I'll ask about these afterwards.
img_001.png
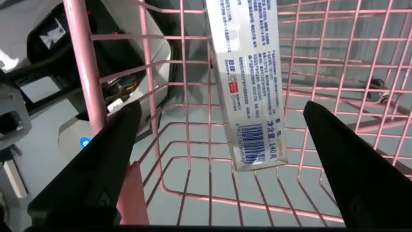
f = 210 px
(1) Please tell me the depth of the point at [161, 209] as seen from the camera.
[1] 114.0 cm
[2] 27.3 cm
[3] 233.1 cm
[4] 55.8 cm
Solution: 1
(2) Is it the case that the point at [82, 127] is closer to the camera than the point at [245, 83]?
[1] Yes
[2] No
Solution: 2
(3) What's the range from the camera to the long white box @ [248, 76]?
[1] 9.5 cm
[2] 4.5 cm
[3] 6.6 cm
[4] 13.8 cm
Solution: 4
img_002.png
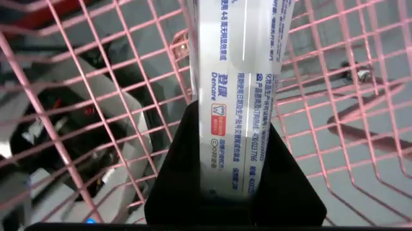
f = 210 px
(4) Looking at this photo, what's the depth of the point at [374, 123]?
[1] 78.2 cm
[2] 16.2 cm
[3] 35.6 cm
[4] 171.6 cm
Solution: 1
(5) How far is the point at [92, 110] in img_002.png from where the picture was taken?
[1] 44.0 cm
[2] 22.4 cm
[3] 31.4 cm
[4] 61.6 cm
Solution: 4
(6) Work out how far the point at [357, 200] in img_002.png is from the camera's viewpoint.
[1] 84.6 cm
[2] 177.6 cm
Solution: 1
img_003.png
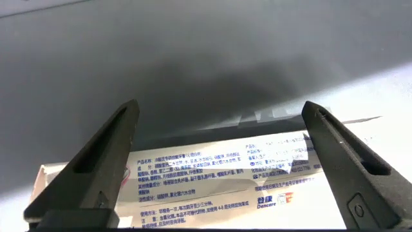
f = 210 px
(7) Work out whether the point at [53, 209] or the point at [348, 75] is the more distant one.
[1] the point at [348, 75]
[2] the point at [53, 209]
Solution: 1
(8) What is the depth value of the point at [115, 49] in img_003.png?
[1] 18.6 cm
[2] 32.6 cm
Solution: 1
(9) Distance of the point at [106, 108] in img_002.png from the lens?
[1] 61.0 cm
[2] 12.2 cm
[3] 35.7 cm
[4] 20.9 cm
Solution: 1
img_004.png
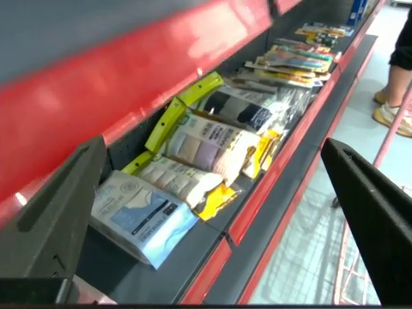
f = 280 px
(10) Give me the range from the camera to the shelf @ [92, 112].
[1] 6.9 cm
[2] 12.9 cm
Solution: 2
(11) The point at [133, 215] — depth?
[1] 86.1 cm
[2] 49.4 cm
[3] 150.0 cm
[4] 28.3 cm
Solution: 2
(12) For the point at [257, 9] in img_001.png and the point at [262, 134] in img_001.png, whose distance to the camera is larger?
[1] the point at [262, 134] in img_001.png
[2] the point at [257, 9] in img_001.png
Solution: 1
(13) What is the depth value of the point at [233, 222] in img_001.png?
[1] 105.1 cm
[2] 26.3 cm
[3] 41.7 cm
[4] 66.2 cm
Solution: 1
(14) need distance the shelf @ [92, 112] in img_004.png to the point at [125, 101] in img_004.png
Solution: 1.9 cm
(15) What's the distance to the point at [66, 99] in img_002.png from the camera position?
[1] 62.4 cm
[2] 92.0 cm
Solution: 1
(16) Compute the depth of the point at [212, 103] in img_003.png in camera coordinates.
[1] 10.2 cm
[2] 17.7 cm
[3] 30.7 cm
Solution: 2
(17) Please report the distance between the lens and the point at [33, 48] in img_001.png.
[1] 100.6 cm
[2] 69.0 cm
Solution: 2
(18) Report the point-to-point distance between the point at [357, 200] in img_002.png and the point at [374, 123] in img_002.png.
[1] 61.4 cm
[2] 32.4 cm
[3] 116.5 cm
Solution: 2
